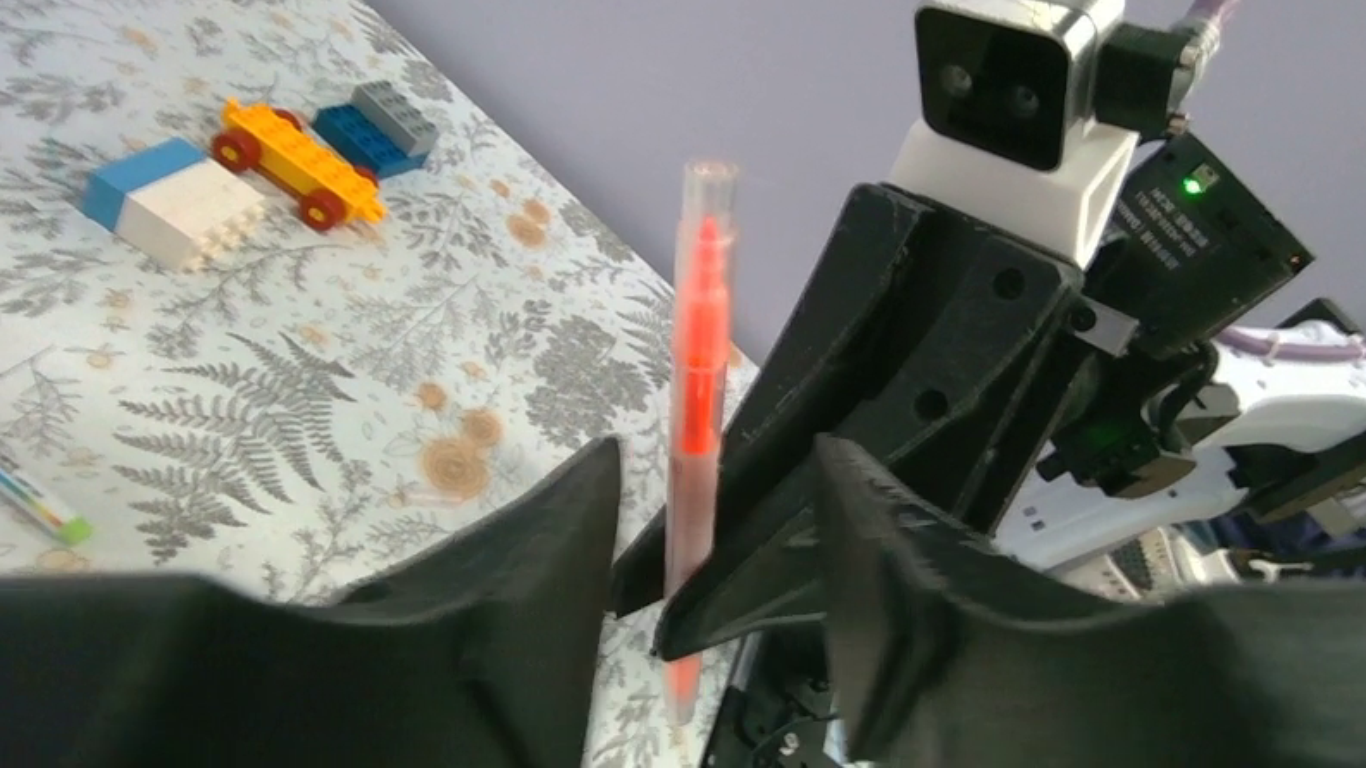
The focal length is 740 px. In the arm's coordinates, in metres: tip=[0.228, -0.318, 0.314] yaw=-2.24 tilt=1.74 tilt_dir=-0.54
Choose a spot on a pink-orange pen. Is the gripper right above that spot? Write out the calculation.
Pink-orange pen: at (691, 436)
Where the gripper would land: (649, 523)
Gap right in the picture ≈ -0.013 m (measured parallel to the ground, though from here the point appears right of the landing spot)
Gap up in the picture ≈ -0.009 m (measured parallel to the ground, though from here the point appears above the landing spot)
Picture right, in the arm's axes = (cos(yaw), sin(yaw)) = (cos(-2.24), sin(-2.24)) = (-0.620, -0.784)
Picture up, in the arm's axes = (-sin(yaw), cos(yaw)) = (0.784, -0.620)
Move = gap right × picture right + gap up × picture up = -0.013 × (-0.620, -0.784) + (-0.009) × (0.784, -0.620) = (0.001, 0.016) m
Goal = tip + move = (0.228, -0.318) + (0.001, 0.016) = (0.229, -0.302) m
Length of the move = √(0.001² + 0.016²) = 0.016 m
Lined up (within 0.02 m)? 0.016 < 0.02, so yes
